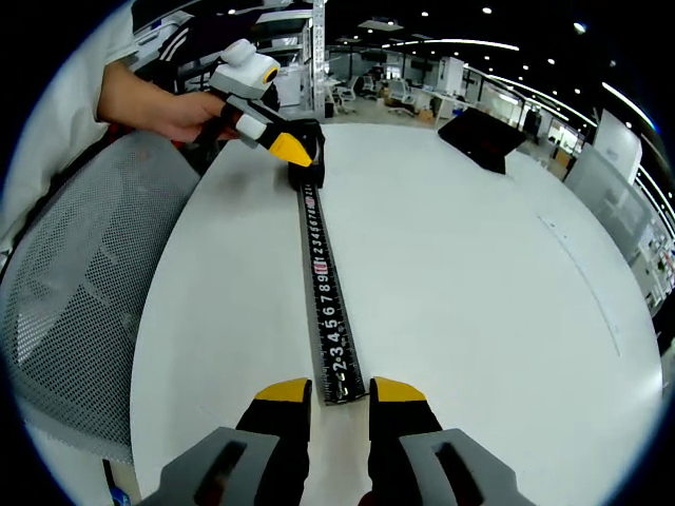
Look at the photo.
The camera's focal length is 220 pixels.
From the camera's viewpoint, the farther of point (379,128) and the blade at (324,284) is point (379,128).
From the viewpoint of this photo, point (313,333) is 15.6 centimetres away.
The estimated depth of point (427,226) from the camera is 23.7 centimetres.
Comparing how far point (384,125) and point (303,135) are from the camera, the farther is point (384,125).
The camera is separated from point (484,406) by 11.8 centimetres.
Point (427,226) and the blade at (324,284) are 14.2 centimetres apart.
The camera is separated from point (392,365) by 14.3 centimetres.
